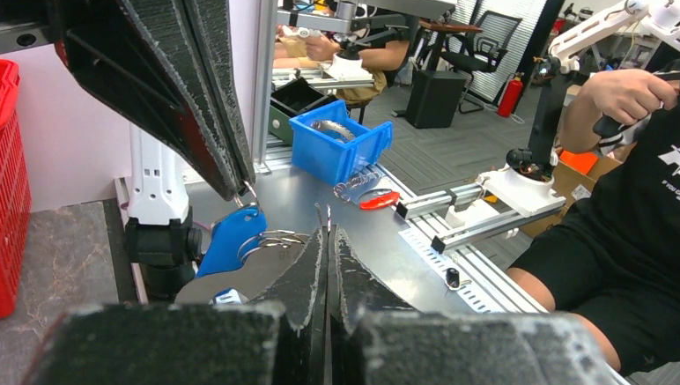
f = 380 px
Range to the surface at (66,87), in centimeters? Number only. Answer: 60.0
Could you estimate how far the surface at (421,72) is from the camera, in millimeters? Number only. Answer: 3205
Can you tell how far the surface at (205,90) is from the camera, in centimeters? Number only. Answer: 12.5
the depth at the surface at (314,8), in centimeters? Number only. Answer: 85.4
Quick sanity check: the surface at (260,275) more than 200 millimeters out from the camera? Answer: No.
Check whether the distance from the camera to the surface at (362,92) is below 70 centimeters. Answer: No.
